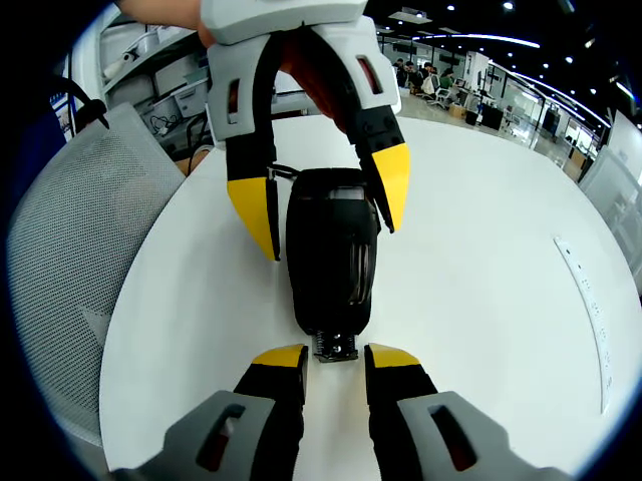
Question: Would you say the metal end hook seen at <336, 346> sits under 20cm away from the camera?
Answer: yep

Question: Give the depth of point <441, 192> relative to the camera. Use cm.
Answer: 23.3cm

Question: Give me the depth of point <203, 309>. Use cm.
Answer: 14.5cm

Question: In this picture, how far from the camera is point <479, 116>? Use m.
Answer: 2.872m

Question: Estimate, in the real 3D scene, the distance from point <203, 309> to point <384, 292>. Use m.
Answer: 0.144m

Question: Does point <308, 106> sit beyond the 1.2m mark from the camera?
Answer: nope

